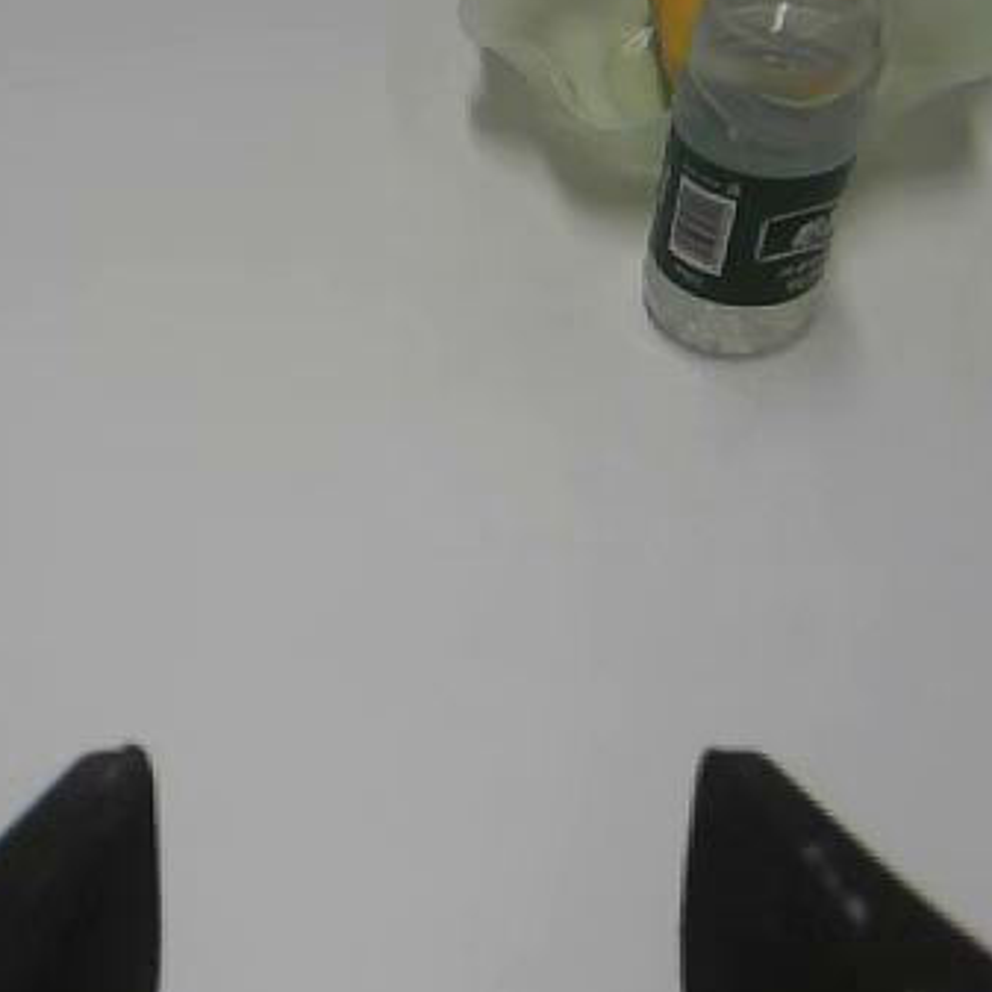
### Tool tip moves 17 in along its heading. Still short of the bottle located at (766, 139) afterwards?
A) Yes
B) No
B)

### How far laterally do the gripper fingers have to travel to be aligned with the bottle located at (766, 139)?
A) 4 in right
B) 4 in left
A)

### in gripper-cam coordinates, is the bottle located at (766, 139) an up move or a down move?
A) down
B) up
B)

